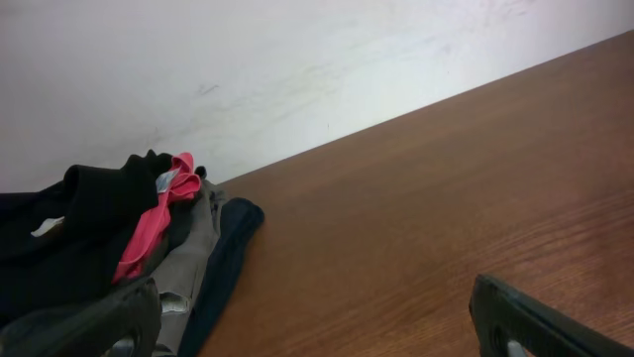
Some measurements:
> teleop check: sideways distance from claw to the black shirt near (84,223), in centimeters? Round it. Tell me briefly.
20 centimetres left or so.
> From this vantage point, how far off is the black shirt near (84,223), in centimeters? Round it. Tell me briefly.
About 28 centimetres from the camera.
